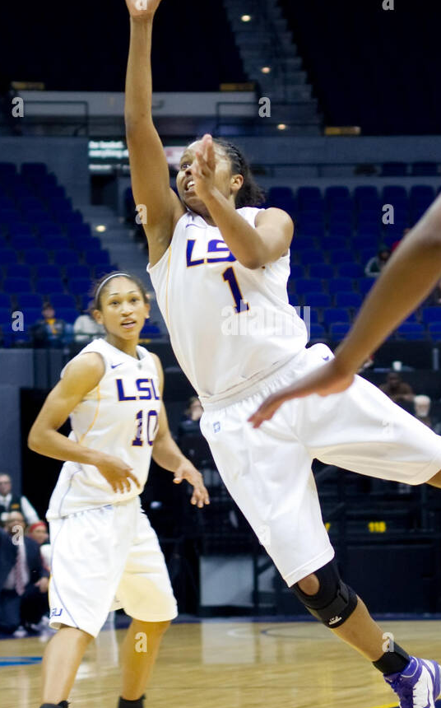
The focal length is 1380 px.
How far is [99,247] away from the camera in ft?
67.6

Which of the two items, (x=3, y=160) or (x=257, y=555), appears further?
(x=3, y=160)

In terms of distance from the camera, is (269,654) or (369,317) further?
(269,654)

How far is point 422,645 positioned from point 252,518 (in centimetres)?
690

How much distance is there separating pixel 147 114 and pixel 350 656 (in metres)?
6.81

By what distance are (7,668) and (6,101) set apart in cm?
1454

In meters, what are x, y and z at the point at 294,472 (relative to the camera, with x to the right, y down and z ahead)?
(0.24, 0.38, 4.44)

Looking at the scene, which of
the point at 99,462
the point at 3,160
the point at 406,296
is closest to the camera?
the point at 406,296

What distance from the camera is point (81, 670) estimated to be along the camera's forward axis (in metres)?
9.79

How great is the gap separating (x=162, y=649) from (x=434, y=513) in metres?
3.72

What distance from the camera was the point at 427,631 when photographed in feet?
40.7

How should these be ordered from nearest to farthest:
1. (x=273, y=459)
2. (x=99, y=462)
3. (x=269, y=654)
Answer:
(x=273, y=459)
(x=99, y=462)
(x=269, y=654)

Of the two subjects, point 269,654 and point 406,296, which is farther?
point 269,654

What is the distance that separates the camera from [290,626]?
13.7 metres

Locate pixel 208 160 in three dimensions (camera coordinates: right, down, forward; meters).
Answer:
(-0.03, -0.50, 3.58)

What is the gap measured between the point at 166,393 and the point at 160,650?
495 centimetres

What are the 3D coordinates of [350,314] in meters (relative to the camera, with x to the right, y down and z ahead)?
(1.71, -0.52, 18.13)

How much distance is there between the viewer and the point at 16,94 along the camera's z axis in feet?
75.6

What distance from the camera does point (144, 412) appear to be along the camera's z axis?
5692 millimetres

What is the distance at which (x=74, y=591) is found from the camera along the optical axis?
5361mm

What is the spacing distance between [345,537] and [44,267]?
7.31 meters

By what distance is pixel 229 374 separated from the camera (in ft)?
15.0

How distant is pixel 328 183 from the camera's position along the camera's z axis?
881 inches
